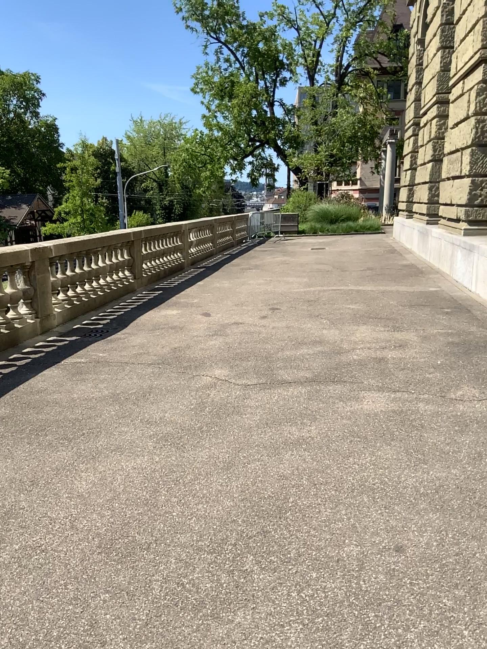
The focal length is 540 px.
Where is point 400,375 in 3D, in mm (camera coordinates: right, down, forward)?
(1321, 483, 4504)

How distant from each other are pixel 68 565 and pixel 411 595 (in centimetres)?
138

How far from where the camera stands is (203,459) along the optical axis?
313 cm

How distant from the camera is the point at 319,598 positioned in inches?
79.8

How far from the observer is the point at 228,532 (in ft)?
8.02

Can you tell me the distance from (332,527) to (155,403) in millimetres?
1950

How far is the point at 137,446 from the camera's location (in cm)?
335

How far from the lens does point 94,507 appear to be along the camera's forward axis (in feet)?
8.86

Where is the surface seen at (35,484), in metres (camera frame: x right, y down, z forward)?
(-1.14, 0.92, 2.97)

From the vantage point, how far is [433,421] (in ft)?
11.9

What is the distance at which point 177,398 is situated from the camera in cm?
415

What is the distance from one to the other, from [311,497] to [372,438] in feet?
2.66

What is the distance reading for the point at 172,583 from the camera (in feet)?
7.01

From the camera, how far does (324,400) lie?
13.1ft

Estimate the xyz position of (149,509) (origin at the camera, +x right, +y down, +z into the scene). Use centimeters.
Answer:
(-46, 95, 266)

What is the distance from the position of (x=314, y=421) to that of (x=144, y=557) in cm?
165

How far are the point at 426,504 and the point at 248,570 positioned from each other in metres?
1.00
